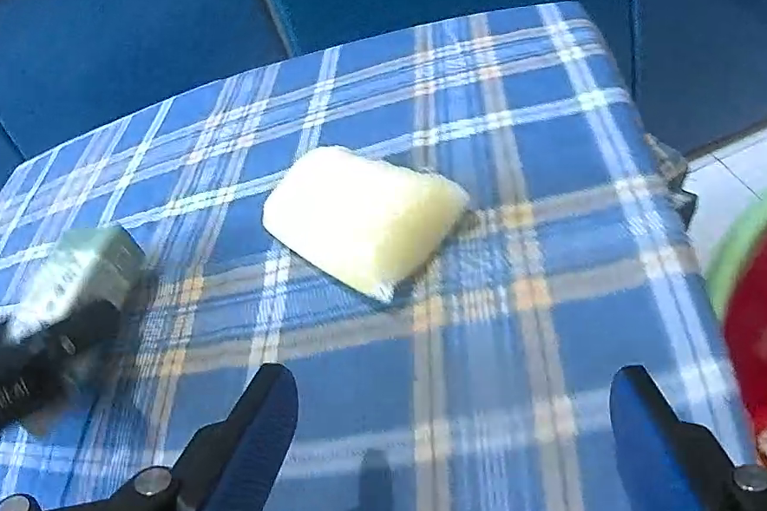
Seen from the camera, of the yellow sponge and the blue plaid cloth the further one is the blue plaid cloth.
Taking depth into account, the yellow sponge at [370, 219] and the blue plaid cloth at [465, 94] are 0.118 metres apart.
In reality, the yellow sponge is 0.051 metres wide.
